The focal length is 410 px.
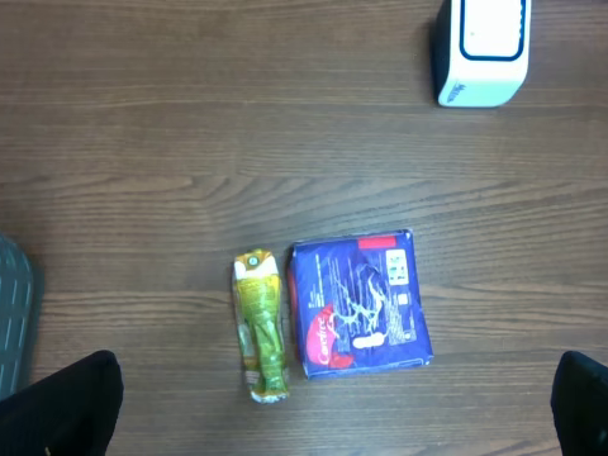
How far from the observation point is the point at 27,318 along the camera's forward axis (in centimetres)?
40.1

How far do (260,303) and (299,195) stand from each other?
136 millimetres

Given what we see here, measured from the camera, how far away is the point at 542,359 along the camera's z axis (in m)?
0.430

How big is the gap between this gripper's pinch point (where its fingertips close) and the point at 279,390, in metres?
0.293

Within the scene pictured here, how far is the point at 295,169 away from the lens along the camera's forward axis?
1.516ft

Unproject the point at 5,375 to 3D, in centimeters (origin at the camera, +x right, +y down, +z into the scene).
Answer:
(-25.8, 12.8, 37.1)

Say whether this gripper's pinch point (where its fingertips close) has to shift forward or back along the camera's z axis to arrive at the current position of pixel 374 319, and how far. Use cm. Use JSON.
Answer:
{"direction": "forward", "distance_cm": 27.9}

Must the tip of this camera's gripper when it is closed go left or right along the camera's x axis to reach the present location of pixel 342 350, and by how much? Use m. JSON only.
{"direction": "right", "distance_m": 0.030}

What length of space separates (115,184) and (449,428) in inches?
17.12

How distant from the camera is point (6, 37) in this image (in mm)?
480

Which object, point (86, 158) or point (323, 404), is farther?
point (86, 158)

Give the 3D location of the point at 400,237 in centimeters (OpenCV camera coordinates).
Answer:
(9.5, 0.9, 39.6)

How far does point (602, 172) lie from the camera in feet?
1.556

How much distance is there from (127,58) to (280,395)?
40.3 cm

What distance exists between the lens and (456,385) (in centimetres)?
42.2

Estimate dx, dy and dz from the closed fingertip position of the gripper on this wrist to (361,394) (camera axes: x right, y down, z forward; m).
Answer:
(0.054, 0.137, 0.323)

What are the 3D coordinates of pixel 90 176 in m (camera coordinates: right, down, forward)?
(-0.227, -0.055, 0.453)

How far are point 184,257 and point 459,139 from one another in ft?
1.112

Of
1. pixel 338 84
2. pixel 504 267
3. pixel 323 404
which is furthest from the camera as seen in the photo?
pixel 338 84

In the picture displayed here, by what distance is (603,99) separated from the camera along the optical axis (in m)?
0.493

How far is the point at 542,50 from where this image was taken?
50.3 centimetres

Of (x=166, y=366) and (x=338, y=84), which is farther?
(x=338, y=84)

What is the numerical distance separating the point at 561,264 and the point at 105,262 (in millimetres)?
499

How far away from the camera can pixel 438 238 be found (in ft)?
1.483

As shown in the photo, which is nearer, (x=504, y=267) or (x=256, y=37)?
(x=504, y=267)

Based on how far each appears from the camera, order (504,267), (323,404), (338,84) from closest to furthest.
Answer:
(323,404) → (504,267) → (338,84)

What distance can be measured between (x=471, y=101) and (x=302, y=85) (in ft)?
0.655
